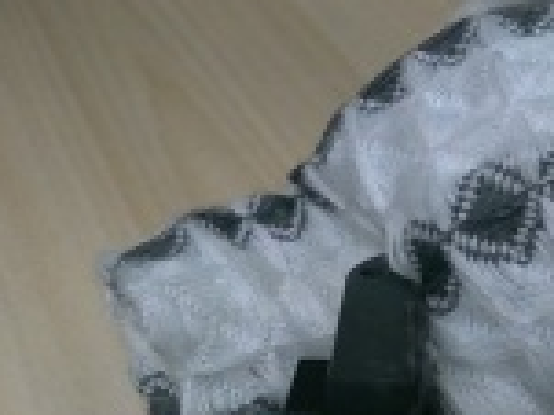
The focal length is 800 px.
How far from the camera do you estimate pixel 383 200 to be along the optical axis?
0.301ft

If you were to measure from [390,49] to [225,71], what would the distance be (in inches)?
1.51

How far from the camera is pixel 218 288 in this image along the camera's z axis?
0.10 metres

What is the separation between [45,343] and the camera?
0.15 metres

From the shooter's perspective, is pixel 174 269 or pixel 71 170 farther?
pixel 71 170

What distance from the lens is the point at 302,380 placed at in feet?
0.29

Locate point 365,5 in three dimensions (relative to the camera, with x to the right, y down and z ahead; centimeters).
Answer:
(2.2, -4.9, 19.7)

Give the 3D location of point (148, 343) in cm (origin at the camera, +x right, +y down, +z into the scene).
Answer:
(-1.5, 1.7, 10.1)

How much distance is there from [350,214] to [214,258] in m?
0.02

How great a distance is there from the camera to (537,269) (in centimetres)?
8.0

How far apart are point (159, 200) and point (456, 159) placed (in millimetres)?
95

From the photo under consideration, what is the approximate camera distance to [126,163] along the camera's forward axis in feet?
0.59

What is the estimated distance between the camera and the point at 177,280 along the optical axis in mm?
100

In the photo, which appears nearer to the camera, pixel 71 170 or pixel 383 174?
pixel 383 174

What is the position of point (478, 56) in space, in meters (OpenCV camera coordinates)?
(0.024, -0.018, 0.094)

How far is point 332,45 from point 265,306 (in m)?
0.10

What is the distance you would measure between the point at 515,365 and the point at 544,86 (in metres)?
0.03

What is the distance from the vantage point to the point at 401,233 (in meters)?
0.09

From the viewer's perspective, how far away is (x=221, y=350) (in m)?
0.10
